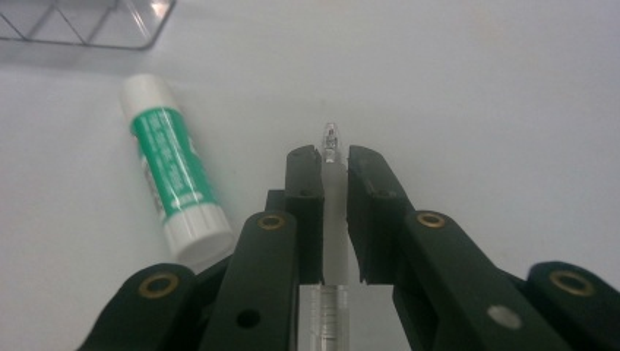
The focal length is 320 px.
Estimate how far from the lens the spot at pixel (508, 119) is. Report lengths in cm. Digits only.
17.6
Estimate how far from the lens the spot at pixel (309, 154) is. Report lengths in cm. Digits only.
10.0
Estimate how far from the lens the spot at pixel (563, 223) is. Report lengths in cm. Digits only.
14.7
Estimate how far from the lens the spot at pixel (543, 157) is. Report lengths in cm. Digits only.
16.4
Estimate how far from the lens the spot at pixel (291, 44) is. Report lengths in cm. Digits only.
20.6
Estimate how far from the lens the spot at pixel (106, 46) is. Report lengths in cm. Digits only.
20.5
